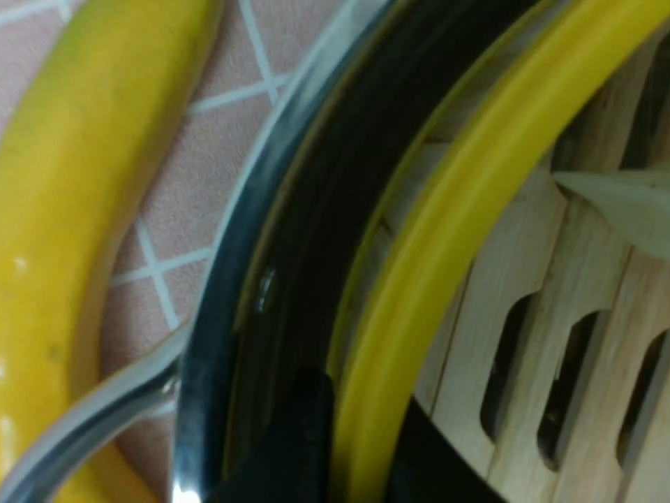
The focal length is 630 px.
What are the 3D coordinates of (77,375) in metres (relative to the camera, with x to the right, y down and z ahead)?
(-0.060, 0.029, 0.146)

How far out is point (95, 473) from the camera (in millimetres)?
150

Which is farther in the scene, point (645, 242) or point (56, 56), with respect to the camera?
point (56, 56)

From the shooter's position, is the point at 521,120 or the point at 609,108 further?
the point at 609,108

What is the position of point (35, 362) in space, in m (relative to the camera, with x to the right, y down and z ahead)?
(-0.065, 0.024, 0.137)

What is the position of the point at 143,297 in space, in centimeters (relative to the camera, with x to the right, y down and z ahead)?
(-4.9, 1.2, 16.2)

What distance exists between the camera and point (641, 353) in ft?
0.379

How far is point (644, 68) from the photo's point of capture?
0.106 meters

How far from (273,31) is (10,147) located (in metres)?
0.067

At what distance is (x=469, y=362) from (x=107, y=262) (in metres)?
0.087

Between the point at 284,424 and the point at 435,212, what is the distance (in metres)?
0.040

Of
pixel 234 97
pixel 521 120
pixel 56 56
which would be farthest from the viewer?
pixel 234 97

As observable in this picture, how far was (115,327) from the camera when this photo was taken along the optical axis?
163mm

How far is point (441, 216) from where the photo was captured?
0.074 meters

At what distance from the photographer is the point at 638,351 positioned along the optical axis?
115mm

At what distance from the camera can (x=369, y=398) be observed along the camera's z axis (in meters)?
0.077

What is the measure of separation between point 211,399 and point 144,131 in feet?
0.219

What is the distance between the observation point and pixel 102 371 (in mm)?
163

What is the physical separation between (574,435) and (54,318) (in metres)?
0.109

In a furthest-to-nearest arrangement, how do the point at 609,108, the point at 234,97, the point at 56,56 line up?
the point at 234,97, the point at 56,56, the point at 609,108

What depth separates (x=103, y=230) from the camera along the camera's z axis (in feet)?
0.467

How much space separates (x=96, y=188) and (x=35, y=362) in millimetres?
40

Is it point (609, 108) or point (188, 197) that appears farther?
point (188, 197)
